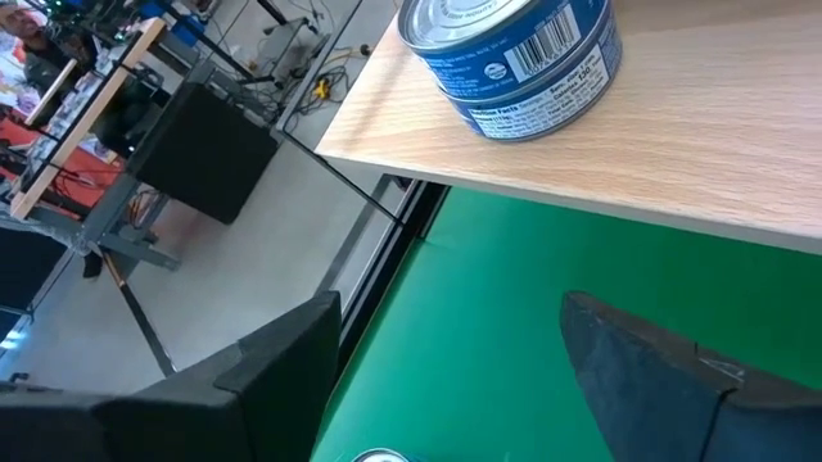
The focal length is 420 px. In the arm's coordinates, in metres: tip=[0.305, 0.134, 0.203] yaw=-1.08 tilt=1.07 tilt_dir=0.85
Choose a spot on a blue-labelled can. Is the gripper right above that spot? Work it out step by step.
Blue-labelled can: at (515, 58)
Going straight down, the gripper lands at: (615, 430)
Gap right in the image ≈ 0.029 m (measured in the arm's xy plane; from this camera angle, the point appears left of the landing spot)
Gap up in the image ≈ 0.103 m
Image right, in the arm's axes = (cos(yaw), sin(yaw)) = (cos(-1.08), sin(-1.08)) = (0.471, -0.882)
Image up, in the arm's axes = (-sin(yaw), cos(yaw)) = (0.882, 0.471)
Move = gap right × image right + gap up × image up = 0.029 × (0.471, -0.882) + 0.103 × (0.882, 0.471) = (0.105, 0.023) m
Goal = tip + move = (0.305, 0.134) + (0.105, 0.023) = (0.410, 0.157) m
Length of the move = √(0.105² + 0.023²) = 0.107 m
Lined up (within 0.02 m)? 0.107 ≥ 0.02, so no
